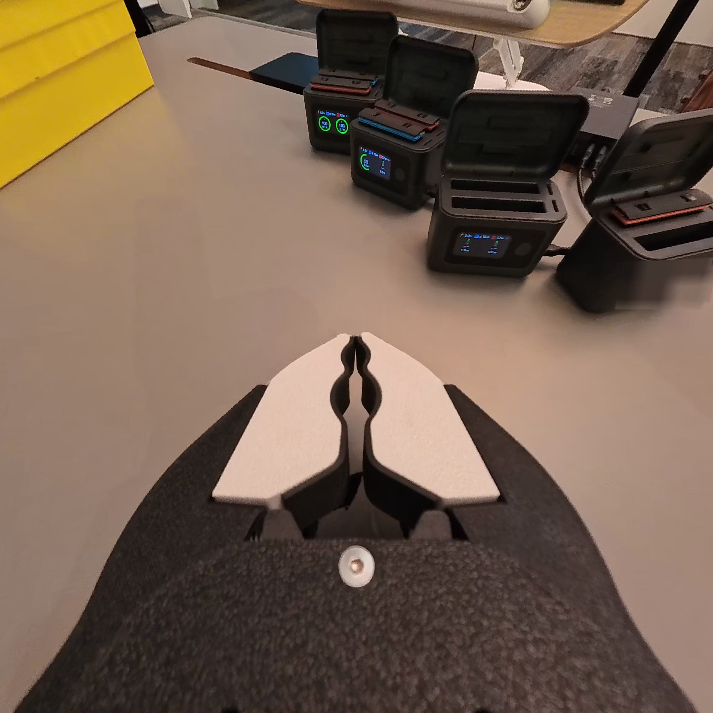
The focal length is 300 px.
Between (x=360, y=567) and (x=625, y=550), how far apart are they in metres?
0.155

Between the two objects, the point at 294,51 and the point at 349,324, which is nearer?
the point at 349,324

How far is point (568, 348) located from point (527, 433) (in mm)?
68

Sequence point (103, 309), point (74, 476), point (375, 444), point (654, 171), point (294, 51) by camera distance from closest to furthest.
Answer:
point (375, 444) → point (74, 476) → point (654, 171) → point (103, 309) → point (294, 51)

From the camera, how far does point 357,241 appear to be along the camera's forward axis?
0.244 m

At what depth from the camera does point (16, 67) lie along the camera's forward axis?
27.7cm

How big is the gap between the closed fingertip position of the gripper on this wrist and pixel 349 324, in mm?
60

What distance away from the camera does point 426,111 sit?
24.9 centimetres

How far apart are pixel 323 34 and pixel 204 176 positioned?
17.1 cm

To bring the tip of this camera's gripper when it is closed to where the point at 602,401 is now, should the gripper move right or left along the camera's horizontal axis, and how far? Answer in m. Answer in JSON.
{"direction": "right", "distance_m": 0.140}

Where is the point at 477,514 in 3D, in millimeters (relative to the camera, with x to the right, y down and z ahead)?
(25, 32, 61)

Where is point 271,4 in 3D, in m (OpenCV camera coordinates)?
(-0.869, -3.605, 3.065)

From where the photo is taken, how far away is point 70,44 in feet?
1.016

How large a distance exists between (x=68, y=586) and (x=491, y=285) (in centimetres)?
28.5

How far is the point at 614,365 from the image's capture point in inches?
7.15

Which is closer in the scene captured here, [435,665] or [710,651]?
[435,665]

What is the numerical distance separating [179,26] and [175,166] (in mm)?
485

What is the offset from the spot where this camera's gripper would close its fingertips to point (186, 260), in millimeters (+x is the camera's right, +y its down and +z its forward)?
(-135, -68, 93)

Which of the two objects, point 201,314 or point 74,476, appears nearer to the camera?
point 74,476

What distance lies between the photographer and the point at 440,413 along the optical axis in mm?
85

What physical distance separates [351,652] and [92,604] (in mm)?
43

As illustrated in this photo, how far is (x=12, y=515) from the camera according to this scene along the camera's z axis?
148 millimetres

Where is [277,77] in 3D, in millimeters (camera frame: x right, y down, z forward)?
(-109, -389, 416)

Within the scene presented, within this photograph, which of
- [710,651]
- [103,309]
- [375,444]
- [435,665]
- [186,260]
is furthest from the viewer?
[186,260]

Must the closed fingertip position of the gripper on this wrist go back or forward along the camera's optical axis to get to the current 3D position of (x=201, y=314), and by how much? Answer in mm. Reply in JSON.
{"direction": "forward", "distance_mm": 65}

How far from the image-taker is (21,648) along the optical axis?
123 mm

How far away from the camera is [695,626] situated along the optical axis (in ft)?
0.398
